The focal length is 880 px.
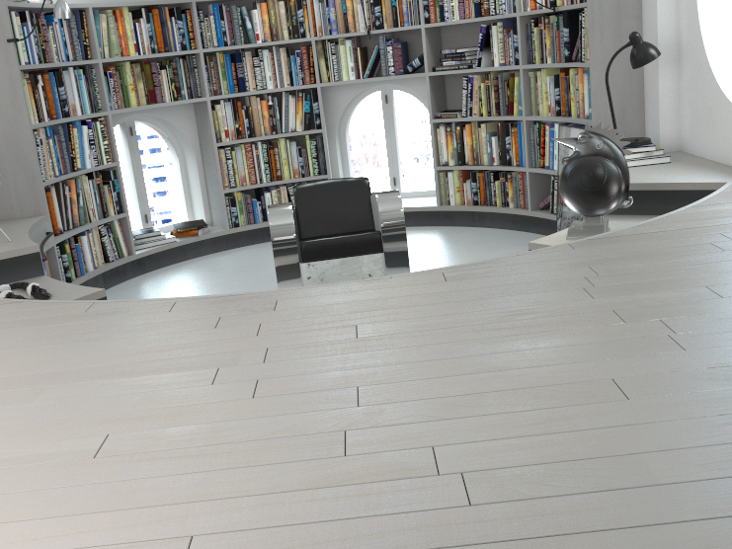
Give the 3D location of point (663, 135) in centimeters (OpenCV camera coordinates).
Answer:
(187, -87, 550)

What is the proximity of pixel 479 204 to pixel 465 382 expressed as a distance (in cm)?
515

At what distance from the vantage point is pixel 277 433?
80.4 inches

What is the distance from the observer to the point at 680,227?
357 centimetres

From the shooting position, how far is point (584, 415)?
77.2 inches

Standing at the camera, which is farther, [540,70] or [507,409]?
[540,70]

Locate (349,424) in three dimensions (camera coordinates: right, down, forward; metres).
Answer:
(-0.04, 0.35, 2.05)

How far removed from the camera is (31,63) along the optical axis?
5828mm

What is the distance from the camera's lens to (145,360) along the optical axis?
266 centimetres

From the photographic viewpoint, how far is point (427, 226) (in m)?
7.49

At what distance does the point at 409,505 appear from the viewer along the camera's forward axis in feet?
5.46

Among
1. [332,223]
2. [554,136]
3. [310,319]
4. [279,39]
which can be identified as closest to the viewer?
[310,319]

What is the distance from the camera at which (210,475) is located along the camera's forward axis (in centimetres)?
187

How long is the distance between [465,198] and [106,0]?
3.27m

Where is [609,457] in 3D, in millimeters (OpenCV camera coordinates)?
(488, 368, 1758)

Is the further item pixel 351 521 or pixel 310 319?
pixel 310 319

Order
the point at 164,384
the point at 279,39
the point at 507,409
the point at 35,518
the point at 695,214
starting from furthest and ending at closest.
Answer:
the point at 279,39
the point at 695,214
the point at 164,384
the point at 507,409
the point at 35,518

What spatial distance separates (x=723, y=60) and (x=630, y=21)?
829mm

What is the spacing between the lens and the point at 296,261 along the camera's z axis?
529 cm

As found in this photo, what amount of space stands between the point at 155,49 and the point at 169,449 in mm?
5453

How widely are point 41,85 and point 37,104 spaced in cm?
15

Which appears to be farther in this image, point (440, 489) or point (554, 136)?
point (554, 136)

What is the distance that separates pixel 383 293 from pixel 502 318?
54cm
